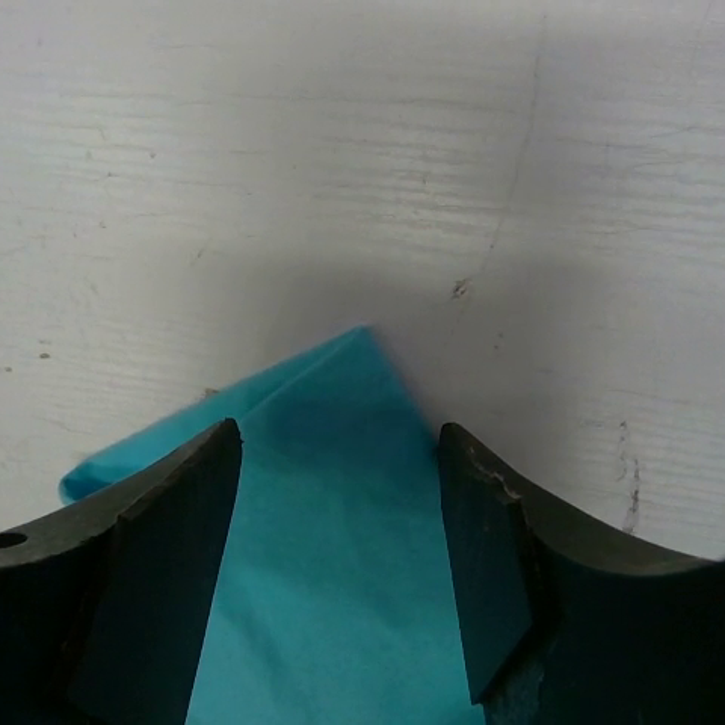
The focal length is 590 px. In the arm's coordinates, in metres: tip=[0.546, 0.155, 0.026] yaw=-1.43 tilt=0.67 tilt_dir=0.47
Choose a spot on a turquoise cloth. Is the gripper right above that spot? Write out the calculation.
Turquoise cloth: pixel (334, 630)
Where the gripper would land: (342, 431)
Offset right in the image ≈ -0.004 m
Offset up in the image ≈ -0.065 m
Image right, in the arm's axes = (cos(yaw), sin(yaw)) = (cos(-1.43), sin(-1.43)) = (0.140, -0.990)
Image up, in the arm's axes = (-sin(yaw), cos(yaw)) = (0.990, 0.140)
Move = offset right * image right + offset up * image up = -0.004 * (0.140, -0.990) + (-0.065) * (0.990, 0.140) = (-0.065, -0.005) m
Target = tip + move = (0.546, 0.155) + (-0.065, -0.005) = (0.481, 0.150) m
Distance to move = sqrt((-0.065)^2 + (-0.005)^2) = 0.065 m
Lined up (within 0.02 m)? 0.065 >= 0.02, so no
